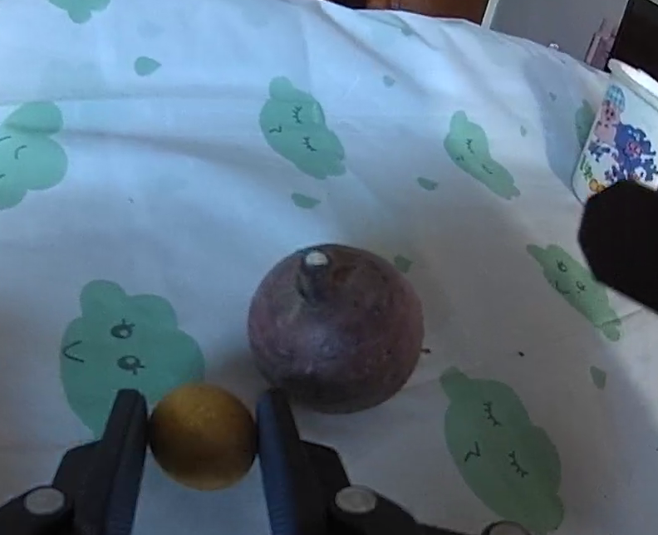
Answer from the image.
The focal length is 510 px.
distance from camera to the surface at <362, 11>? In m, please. ~0.314 m.
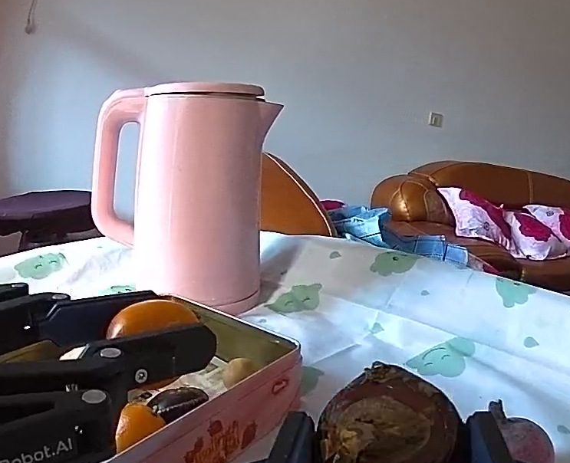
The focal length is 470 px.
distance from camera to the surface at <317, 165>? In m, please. ~2.800 m.
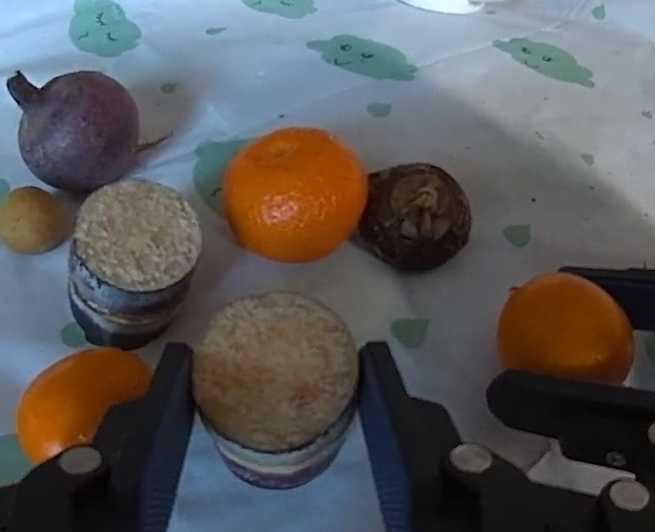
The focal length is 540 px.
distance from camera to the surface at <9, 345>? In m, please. ~0.153 m.
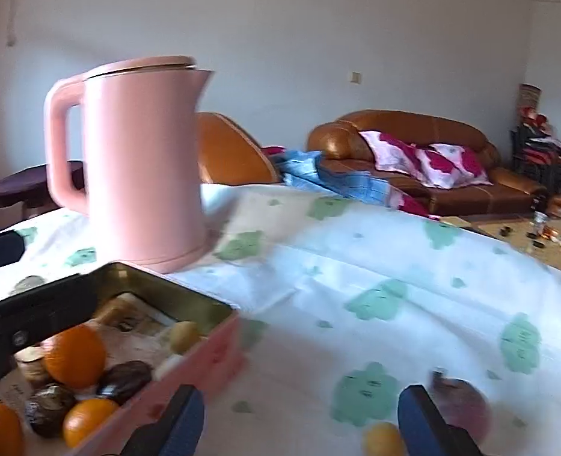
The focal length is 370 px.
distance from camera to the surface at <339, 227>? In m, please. ~0.412 m.
